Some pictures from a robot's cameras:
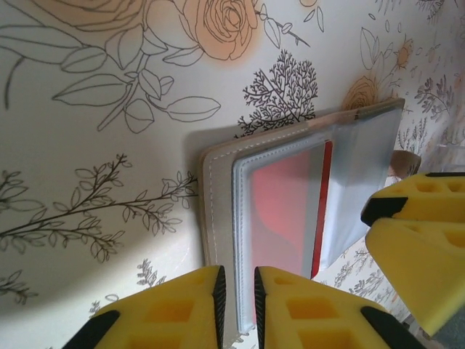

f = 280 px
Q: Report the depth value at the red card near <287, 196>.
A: 12.6 cm
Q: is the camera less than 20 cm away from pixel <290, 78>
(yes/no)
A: Yes
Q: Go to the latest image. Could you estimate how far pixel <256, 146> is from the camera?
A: 10.8 cm
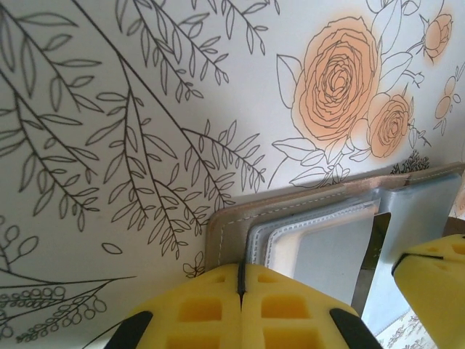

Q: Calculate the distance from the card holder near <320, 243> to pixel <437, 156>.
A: 10.2 cm
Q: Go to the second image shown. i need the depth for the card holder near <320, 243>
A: 10.3 cm
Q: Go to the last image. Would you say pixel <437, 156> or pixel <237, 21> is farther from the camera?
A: Pixel <437, 156>
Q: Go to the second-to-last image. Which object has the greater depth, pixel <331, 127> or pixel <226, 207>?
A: Pixel <331, 127>
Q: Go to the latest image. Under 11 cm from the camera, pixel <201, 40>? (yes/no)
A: Yes
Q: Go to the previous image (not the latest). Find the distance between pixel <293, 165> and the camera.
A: 12.2 cm
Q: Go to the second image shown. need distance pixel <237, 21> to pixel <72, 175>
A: 5.1 cm
